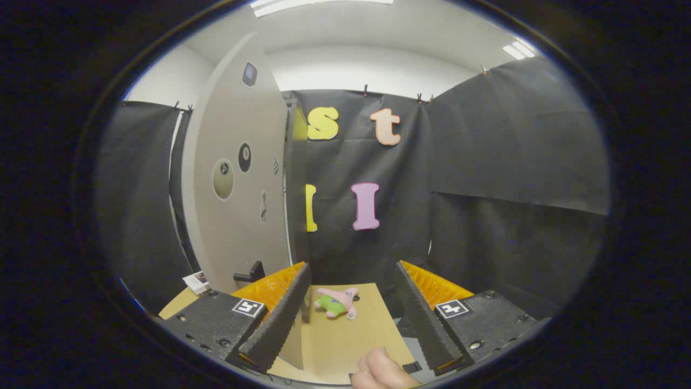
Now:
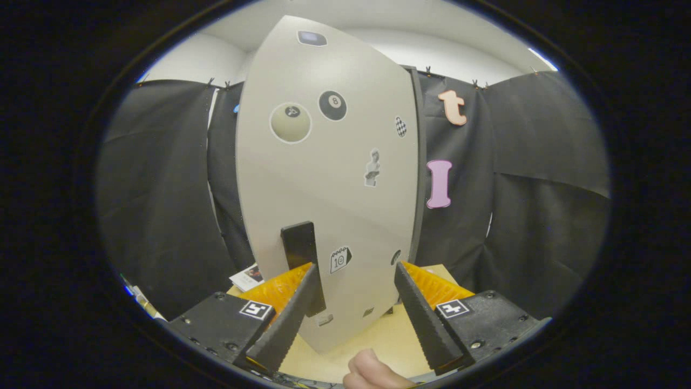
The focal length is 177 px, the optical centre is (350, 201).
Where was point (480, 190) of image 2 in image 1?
[416, 210]
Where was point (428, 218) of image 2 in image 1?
[357, 239]
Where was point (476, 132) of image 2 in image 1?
[414, 150]
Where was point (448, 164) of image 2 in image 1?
[374, 186]
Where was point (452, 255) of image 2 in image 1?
[390, 277]
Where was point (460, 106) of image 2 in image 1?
[394, 124]
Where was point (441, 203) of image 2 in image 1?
[368, 225]
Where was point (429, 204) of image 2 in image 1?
[356, 226]
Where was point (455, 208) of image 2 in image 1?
[388, 229]
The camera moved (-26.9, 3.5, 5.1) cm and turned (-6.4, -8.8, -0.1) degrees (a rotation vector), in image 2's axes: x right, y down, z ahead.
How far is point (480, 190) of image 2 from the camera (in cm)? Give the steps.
Match in image 1: (416, 210)
Lens distortion: too large to triangulate
Depth ≈ 89.7 cm
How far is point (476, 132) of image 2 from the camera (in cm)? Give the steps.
Match in image 1: (414, 150)
Lens distortion: too large to triangulate
Depth ≈ 81.8 cm
